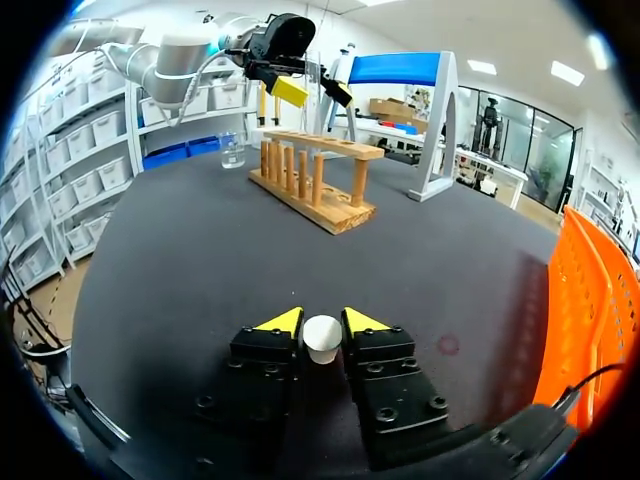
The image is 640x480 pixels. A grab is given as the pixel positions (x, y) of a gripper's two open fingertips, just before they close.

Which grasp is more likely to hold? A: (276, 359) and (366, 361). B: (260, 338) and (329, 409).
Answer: A

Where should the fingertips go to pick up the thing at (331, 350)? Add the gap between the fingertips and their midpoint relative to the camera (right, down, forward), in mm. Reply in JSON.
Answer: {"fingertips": [[287, 346], [356, 350]], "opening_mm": 40, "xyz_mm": [-1, 66, 107]}

